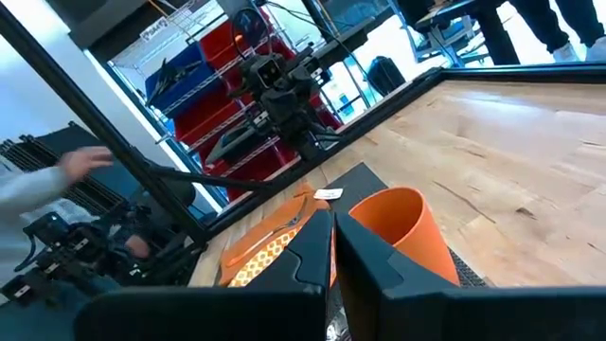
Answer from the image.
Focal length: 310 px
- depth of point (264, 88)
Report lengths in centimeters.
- Around 61.2 centimeters.
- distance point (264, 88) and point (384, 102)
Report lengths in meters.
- About 0.344 meters.
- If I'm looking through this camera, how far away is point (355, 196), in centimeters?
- Maybe 51.9 centimeters.
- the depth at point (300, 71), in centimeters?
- The camera is 57.8 centimeters from point (300, 71).
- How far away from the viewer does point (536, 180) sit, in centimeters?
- I'd estimate 31.5 centimeters.
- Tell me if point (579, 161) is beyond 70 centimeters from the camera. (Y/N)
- N
